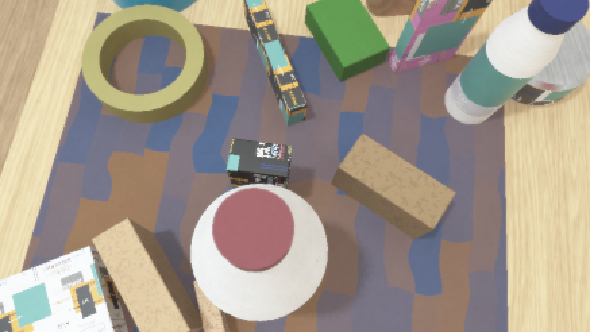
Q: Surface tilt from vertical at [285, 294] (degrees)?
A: 29
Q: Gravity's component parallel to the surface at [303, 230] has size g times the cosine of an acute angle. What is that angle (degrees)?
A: 29
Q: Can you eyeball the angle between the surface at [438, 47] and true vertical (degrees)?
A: 0
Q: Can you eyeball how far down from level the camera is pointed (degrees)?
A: 71
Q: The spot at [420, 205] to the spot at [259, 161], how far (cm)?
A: 12
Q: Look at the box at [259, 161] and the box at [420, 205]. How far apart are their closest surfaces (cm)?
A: 4
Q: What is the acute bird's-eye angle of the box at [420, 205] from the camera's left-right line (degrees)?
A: 35
